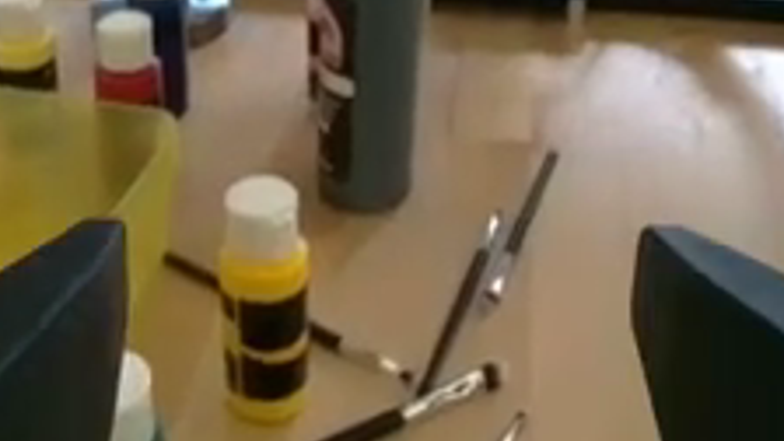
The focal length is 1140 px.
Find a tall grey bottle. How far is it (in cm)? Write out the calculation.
Pixel: (369, 15)
Endpoints: (316, 50), (418, 50)
Size in the image = 418 - 316 = 102 px
Real size: about 4.9 cm
Depth = focal length * real size / size in the image = 1140 * 4.9 / 102 = 54.8 cm
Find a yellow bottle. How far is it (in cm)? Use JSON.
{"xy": [267, 253], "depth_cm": 41.9}
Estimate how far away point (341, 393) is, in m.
0.47
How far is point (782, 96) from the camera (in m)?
0.69
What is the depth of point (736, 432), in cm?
8.7
